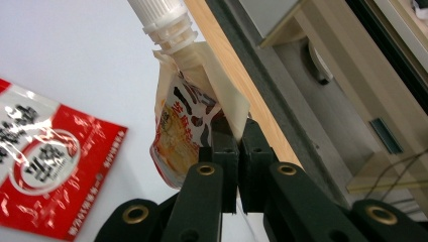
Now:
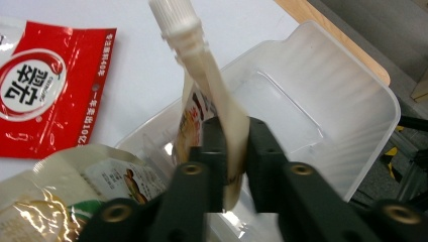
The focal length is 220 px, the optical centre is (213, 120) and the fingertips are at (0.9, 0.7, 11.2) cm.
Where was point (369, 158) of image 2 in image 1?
out of view
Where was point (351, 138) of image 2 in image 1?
out of view
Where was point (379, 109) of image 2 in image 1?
out of view
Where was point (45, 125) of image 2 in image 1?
[50, 202]
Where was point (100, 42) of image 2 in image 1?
[112, 136]
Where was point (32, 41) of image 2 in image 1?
[59, 122]
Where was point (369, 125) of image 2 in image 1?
out of view
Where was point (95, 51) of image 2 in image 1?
[106, 143]
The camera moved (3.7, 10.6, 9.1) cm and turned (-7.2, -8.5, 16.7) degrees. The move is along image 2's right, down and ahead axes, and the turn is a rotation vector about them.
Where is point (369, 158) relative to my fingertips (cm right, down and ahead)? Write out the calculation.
Same point in image 1: out of view, so can't triangulate
Depth ≈ 17.2 cm
Right of the camera ≈ 12.4 cm
Down from the camera ≈ 3.0 cm
Offset = (right, down, depth) - fingertips = (12.4, 3.0, 17.2) - (0.9, 0.7, 11.2) = (11.5, 2.3, 6.0) cm
Would the fingertips close on that exact spot? no
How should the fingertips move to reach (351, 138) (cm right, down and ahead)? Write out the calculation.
Same point in image 1: out of view, so can't triangulate
Depth ≈ 24.0 cm
Right of the camera = (x - centre x) * depth / focal length = (351 - 213) * 24.0 / 220 = 15.1 cm
Down from the camera = (y - centre y) * depth / focal length = (138 - 120) * 24.0 / 220 = 2.0 cm
Offset = (right, down, depth) - fingertips = (15.1, 2.0, 24.0) - (0.9, 0.7, 11.2) = (14.2, 1.3, 12.8) cm
Would the fingertips close on that exact spot? no
